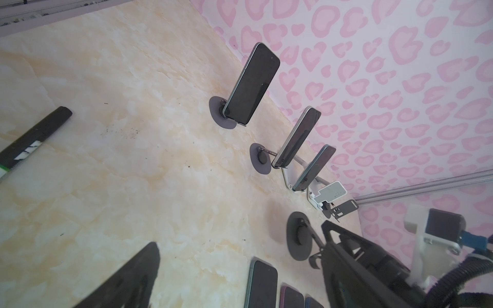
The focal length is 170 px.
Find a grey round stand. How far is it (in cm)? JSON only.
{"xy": [216, 102], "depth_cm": 42.0}
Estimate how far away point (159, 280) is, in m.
0.22
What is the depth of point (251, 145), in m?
0.45
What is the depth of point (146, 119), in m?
0.29
